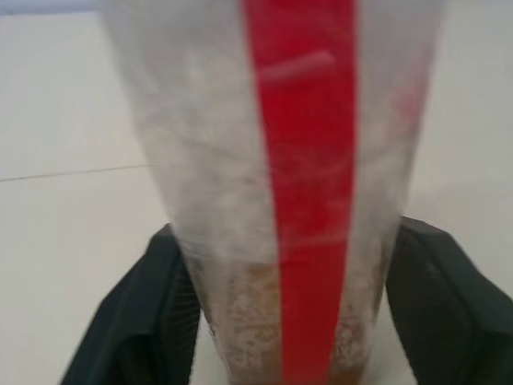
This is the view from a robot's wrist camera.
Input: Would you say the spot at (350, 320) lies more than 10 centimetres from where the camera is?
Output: no
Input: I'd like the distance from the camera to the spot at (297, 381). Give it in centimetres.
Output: Close to 8.0 centimetres.
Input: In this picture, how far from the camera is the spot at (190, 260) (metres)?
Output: The camera is 0.069 metres from the spot at (190, 260).
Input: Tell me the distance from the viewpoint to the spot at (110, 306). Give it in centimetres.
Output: Close to 6.4 centimetres.
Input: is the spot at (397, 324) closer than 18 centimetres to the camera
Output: yes
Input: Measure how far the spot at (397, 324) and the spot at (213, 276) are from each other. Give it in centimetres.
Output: Approximately 3.9 centimetres.
